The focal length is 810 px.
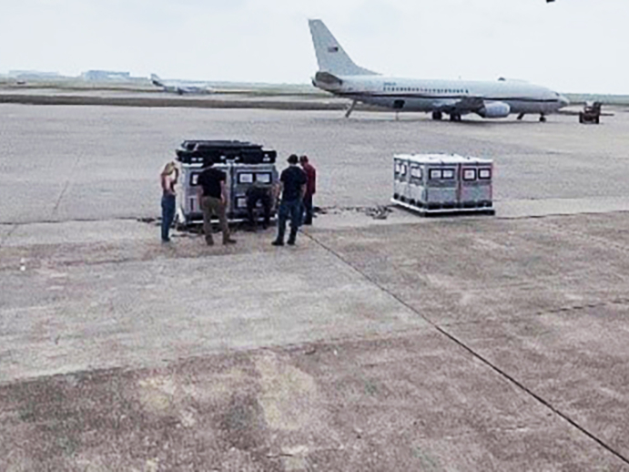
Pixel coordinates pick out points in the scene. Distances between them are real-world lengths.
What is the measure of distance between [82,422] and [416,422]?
8.21 feet

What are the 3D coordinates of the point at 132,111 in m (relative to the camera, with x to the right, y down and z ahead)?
(-13.50, -9.33, 63.10)

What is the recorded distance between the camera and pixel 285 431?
6.06 m

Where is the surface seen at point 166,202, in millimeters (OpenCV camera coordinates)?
(-2452, -557, 14010)

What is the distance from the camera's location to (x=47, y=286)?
10.9m

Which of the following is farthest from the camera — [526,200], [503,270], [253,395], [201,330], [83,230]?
[526,200]

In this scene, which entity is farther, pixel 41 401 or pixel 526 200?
pixel 526 200

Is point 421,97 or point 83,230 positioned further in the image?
point 421,97

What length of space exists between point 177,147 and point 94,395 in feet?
85.4

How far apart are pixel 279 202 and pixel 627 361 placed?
7.65 m

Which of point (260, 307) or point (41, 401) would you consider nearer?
point (41, 401)

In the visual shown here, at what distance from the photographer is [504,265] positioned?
39.1 ft

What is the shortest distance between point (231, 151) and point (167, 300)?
6161 millimetres

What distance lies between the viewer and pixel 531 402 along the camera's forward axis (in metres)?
6.47

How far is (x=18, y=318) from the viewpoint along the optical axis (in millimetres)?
9340

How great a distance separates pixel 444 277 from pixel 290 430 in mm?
5498

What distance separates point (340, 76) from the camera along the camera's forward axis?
58.0 meters

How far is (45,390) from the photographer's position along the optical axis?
7.05 metres

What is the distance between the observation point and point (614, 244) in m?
13.3

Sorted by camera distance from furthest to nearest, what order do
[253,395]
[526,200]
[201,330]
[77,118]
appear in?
[77,118], [526,200], [201,330], [253,395]

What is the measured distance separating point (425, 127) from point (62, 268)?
4024 centimetres

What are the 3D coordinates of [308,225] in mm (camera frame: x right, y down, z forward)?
(-105, -200, 15612)

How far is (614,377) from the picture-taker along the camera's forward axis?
698cm
